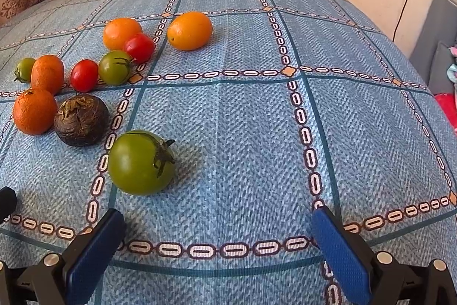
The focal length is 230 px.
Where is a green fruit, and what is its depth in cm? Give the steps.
Pixel: (141, 160)
Edge pixels: (138, 195), (144, 130)
Span in the image = sqrt((144 - 138)^2 + (195 - 130)^2) = 65 px
True span: about 3.1 cm
Depth = focal length * true span / span in the image = 230 * 3.1 / 65 = 11.0 cm
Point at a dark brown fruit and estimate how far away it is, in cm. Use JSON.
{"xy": [81, 118], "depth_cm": 12.8}
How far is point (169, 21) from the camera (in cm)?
24.2
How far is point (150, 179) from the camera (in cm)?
10.3
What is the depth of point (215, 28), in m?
0.224
